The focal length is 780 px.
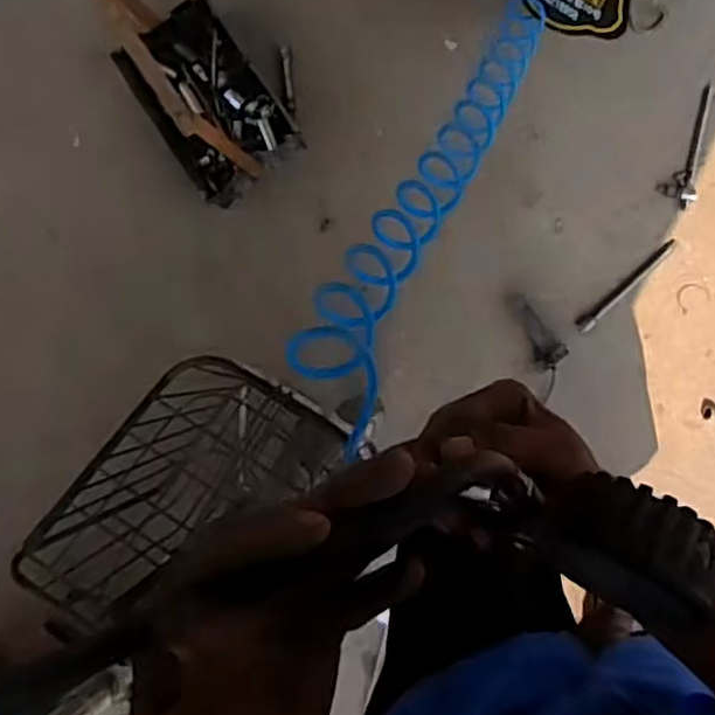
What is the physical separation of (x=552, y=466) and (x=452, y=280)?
1.00 metres

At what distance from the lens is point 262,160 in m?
1.46

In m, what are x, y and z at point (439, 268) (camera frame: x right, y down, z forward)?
(0.145, -0.157, 1.344)

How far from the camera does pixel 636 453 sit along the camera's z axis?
52.38 inches

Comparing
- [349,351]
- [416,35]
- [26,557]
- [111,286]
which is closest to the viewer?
[349,351]

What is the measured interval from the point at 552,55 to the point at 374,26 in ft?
1.14

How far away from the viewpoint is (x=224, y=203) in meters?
1.49

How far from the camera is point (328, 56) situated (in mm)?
1444

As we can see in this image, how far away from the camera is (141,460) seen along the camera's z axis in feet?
2.89

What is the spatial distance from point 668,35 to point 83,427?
138.7 centimetres

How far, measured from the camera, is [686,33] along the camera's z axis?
1.29 m

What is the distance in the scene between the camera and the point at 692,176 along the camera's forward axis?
1305mm

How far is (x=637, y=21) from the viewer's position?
1293mm

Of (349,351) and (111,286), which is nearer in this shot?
(349,351)

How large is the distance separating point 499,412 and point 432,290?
953 millimetres

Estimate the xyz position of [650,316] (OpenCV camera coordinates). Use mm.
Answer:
(518, -73, 1330)

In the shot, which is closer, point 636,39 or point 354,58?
point 636,39

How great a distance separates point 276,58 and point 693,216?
2.702ft

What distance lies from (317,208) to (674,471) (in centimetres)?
79.7

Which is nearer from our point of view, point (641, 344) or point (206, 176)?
point (641, 344)

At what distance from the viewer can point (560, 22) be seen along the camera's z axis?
1.14 metres

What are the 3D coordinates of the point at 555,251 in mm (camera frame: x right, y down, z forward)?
(356, -190, 1357)

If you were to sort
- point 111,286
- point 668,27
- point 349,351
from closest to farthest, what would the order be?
point 349,351, point 668,27, point 111,286
